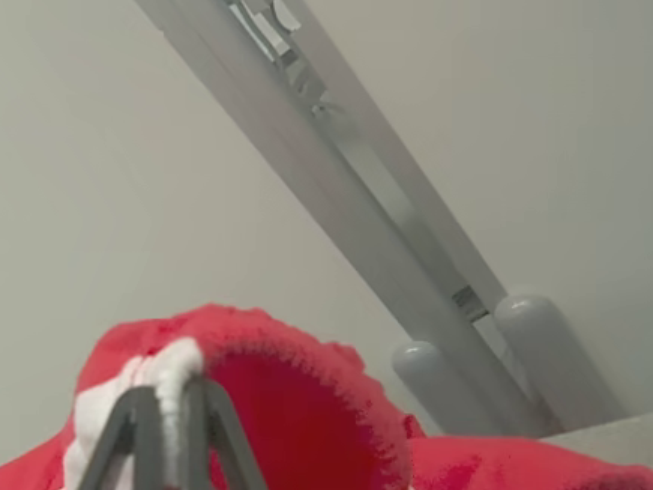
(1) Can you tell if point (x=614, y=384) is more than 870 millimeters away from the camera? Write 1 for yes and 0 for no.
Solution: 0
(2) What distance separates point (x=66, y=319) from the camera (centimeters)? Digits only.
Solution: 62
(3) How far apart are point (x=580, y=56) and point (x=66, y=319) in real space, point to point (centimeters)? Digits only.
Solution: 43
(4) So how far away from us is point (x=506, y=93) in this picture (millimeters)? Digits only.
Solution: 432
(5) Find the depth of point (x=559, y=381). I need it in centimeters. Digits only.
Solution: 53
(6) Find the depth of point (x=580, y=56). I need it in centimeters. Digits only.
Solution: 41
